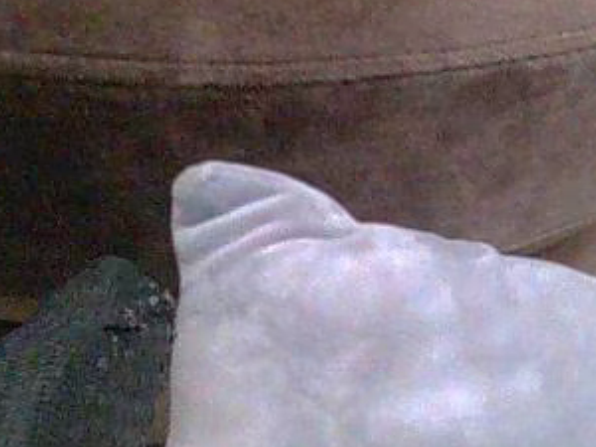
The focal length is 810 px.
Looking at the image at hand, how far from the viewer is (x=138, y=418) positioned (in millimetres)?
92

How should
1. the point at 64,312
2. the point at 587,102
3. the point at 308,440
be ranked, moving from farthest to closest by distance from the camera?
1. the point at 587,102
2. the point at 308,440
3. the point at 64,312

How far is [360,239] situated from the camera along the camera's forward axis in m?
0.283

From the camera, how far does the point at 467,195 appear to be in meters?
0.330

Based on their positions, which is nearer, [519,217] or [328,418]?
[328,418]

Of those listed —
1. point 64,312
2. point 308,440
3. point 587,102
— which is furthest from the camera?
point 587,102

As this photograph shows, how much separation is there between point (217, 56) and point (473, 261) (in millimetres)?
116

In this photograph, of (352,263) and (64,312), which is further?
(352,263)

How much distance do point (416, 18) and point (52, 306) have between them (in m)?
0.196

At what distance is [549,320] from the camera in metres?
0.276

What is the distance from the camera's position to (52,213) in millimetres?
297

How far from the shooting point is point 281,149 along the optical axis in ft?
0.922

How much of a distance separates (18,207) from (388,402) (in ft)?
0.486

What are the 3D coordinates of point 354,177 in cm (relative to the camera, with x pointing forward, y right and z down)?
(30.0, 2.2, -1.6)

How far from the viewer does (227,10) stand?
0.246 metres

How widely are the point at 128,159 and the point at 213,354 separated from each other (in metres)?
0.072

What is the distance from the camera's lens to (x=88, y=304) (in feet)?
0.297

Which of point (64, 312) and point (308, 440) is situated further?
point (308, 440)

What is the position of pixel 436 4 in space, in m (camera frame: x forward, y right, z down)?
(0.260, 0.045, -0.070)

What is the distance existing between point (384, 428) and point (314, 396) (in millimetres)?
25

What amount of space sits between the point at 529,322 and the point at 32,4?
0.189 metres

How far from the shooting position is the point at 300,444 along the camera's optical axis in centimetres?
25.0

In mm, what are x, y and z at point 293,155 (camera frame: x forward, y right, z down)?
(285, -1, -23)
